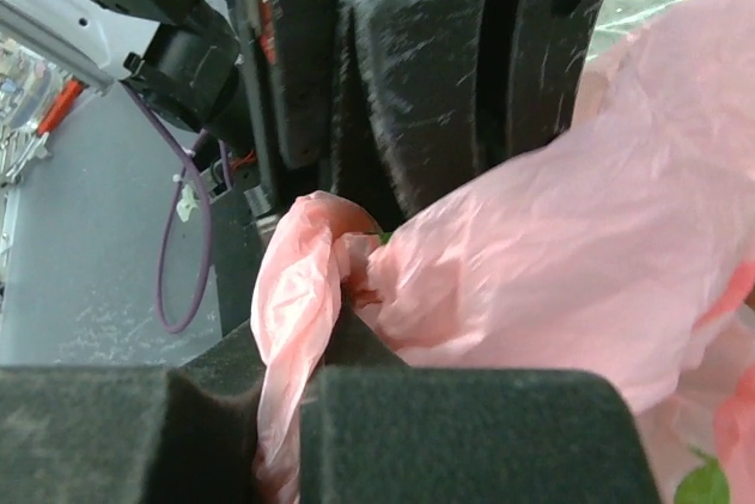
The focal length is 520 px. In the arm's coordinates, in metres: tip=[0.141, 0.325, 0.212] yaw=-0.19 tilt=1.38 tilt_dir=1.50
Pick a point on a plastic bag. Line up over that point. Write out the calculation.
Plastic bag: pixel (580, 265)
Going straight down, the gripper lands at: (515, 379)
Gap right in the picture: about 0.071 m
Gap up in the picture: about -0.016 m (measured parallel to the ground, though from here the point appears above the landing spot)
Picture right, in the arm's axes = (cos(yaw), sin(yaw)) = (cos(-0.19), sin(-0.19)) = (0.982, -0.189)
Picture up, in the arm's axes = (-sin(yaw), cos(yaw)) = (0.189, 0.982)
Move = gap right * picture right + gap up * picture up = 0.071 * (0.982, -0.189) + (-0.016) * (0.189, 0.982) = (0.067, -0.029) m
Target = tip + move = (0.141, 0.325) + (0.067, -0.029) = (0.208, 0.296) m
Length of the move = sqrt(0.067^2 + (-0.029)^2) = 0.073 m
Lined up already (within 0.02 m)? 0.073 >= 0.02, so no
